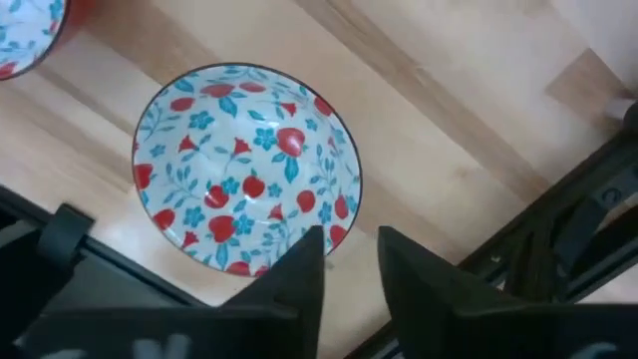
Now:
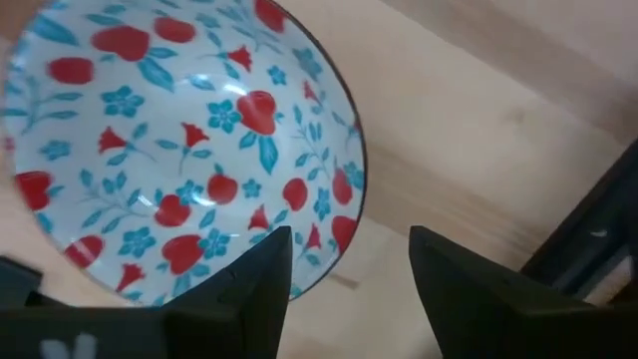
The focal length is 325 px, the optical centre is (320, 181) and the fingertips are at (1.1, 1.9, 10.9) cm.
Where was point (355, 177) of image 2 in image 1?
[352, 205]
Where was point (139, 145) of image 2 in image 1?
[202, 148]
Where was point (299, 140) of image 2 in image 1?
[316, 166]
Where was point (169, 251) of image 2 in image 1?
[213, 226]
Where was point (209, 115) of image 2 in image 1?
[256, 136]
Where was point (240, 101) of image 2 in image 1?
[280, 131]
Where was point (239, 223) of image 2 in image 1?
[262, 213]
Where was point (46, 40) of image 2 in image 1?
[178, 90]
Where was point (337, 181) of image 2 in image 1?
[338, 202]
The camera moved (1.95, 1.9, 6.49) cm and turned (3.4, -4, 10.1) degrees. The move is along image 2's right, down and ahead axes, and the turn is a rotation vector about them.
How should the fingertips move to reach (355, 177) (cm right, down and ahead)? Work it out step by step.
In image 1: (352, 205)
Lens distortion: small
With the camera's turn undone = (352, 205) rotated by (-3.4, 4, -10.1) degrees = (381, 217)
Shift in y = 217 - 177 = 40 px
Pixels from centre = 217 - 181 = 36 px
Depth = (focal length × move down - pixels from centre × move ahead) / shift = (325 × 1.9 - 36 × 6.49) / 40 = (617.5 - 233.64) / 40 = 383.86 / 40 = 9.6 cm
Right of the camera = (x - centre x) × depth / focal length = (355 - 320) × 9.6 / 325 = 1.0 cm
Down from the camera = (y - centre y) × depth / focal length = (177 - 181) × 9.6 / 325 = -0.1 cm
Offset = (right, down, depth) - fingertips = (1.0, -0.1, 9.6) - (1.1, 1.9, 10.9) = (-0.1, -2.0, -1.3) cm
Between the fingers? no
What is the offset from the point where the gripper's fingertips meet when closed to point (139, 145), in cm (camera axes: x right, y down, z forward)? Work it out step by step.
In image 1: (202, 148)
Lens distortion: small
With the camera's turn undone = (202, 148) rotated by (-3.4, 4, -10.1) degrees = (225, 187)
Shift in x = 225 - 139 = 86 px
Pixels from centre = 225 - 320 = -95 px
Depth = (focal length × move right - pixels from centre × move ahead) / shift = (325 × 1.95 - (-95) × 6.49) / 86 = (633.75 - (-616.55)) / 86 = 1250.3 / 86 = 14.5 cm
Right of the camera = (x - centre x) × depth / focal length = (139 - 320) × 14.5 / 325 = -8.1 cm
Down from the camera = (y - centre y) × depth / focal length = (145 - 181) × 14.5 / 325 = -1.6 cm
Offset = (right, down, depth) - fingertips = (-8.1, -1.6, 14.5) - (1.1, 1.9, 10.9) = (-9.2, -3.5, 3.6) cm
Between the fingers? no
